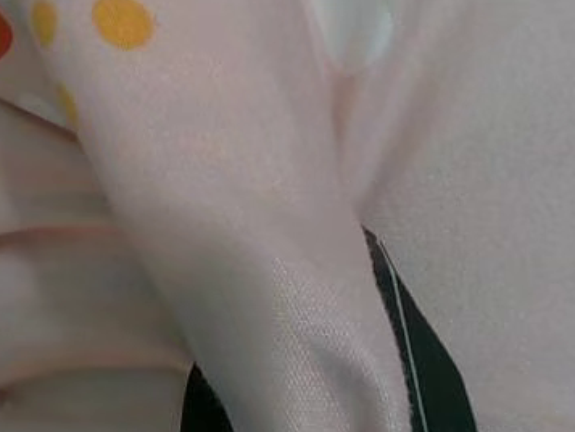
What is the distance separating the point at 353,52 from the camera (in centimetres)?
10.6

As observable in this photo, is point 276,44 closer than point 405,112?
Yes

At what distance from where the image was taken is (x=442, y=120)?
0.340 ft

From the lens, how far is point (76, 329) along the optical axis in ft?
0.353

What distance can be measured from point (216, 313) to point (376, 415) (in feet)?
0.059

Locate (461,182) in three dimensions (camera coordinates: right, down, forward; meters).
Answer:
(0.026, -0.005, 0.101)

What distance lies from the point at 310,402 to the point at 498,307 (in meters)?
0.043

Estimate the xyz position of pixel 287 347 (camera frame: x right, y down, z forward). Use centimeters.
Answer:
(0.0, 1.2, 6.4)

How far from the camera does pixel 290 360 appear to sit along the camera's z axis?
6.4 cm

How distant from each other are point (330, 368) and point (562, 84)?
6.4 cm

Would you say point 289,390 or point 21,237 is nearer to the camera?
point 289,390

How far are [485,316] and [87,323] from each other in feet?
0.200

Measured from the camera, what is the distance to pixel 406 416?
0.221ft

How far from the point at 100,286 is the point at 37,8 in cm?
4.7

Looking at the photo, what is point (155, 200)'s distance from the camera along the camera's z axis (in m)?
0.068

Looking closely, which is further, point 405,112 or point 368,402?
point 405,112

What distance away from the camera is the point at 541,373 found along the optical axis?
9.3 centimetres

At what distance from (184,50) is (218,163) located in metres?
0.015

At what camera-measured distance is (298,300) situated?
64mm

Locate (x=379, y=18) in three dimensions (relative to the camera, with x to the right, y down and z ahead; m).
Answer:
(0.015, -0.032, 0.106)

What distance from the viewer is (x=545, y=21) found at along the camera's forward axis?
104 mm
